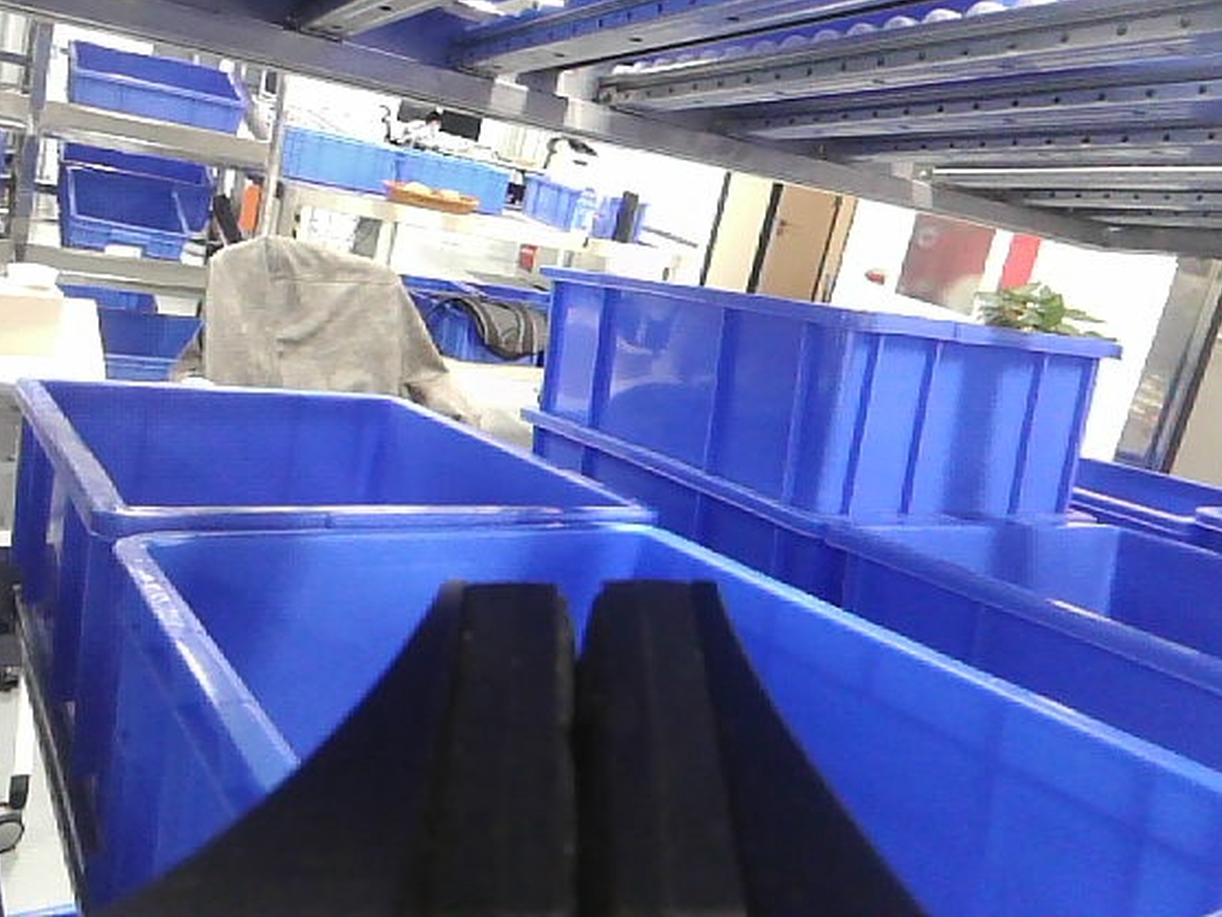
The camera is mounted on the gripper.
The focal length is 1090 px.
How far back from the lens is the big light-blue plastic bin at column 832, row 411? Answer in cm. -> 84.7
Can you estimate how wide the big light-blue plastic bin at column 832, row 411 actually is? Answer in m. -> 0.157
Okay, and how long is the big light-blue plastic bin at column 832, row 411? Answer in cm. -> 50.1
